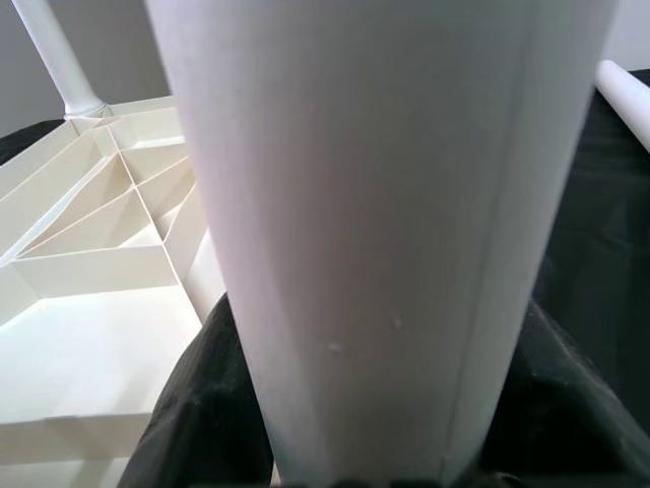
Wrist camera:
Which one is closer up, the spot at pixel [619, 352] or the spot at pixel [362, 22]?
The spot at pixel [362, 22].
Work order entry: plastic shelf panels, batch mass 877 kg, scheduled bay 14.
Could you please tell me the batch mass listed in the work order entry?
The listed batch mass is 877 kg.
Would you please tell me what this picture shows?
A large, pale tapered object fills the middle of the view, with a white ribbed panel and an attached upright tube at the left, dark material around them, and part of another white tube at the right.
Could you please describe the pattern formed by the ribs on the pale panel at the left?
Crossing ribs forming triangular compartments
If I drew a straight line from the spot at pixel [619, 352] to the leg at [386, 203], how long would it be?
179 mm.
